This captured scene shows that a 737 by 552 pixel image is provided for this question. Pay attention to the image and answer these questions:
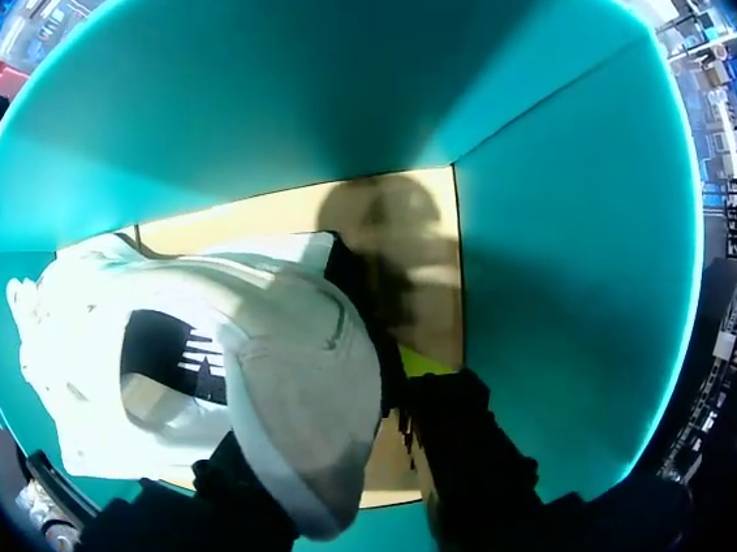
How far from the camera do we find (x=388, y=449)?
0.180 meters

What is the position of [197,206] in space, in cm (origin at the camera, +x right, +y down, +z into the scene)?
(-9.7, -3.7, 13.2)

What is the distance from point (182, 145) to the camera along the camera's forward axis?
2.34 inches

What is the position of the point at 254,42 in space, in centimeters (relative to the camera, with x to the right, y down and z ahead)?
(-1.9, -3.8, 3.0)

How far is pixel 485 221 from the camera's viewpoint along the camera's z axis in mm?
124

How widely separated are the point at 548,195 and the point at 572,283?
0.095 feet

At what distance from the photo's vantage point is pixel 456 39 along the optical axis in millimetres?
35

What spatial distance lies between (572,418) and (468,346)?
0.329ft

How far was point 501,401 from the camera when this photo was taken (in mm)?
122

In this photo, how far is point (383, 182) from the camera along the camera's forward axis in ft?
0.481

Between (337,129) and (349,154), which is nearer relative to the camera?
(337,129)

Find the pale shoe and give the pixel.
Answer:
(222,380)

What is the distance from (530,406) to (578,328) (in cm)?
5.0

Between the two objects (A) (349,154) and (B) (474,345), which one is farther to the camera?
(B) (474,345)

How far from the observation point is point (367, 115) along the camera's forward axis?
68 mm

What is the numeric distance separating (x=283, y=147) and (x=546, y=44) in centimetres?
8.3

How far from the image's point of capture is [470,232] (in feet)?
0.467

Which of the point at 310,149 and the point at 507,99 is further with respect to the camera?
the point at 310,149
